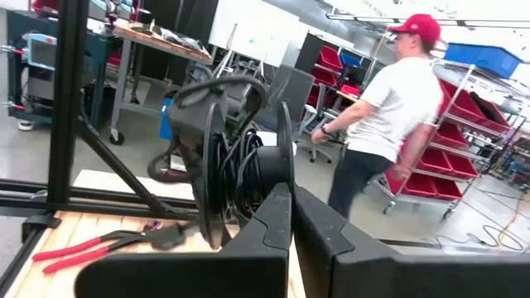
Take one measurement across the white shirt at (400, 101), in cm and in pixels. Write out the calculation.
Physical size ≈ 62.7 cm
Endpoints: (379, 155), (418, 58)
Apparent size = √((418 − 379)² + (155 − 58)²) = 105 px
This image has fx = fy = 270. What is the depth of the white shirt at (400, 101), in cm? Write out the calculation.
Distance = focal length × physical size ÷ apparent size = 270 × 62.7 ÷ 105 = 161.2 cm
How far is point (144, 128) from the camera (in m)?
2.840
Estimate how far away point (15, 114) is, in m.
2.025
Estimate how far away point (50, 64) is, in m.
1.896
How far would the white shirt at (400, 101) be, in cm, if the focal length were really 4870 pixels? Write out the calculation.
Distance = focal length × physical size ÷ apparent size = 4870 × 62.7 ÷ 105 = 2908.1 cm
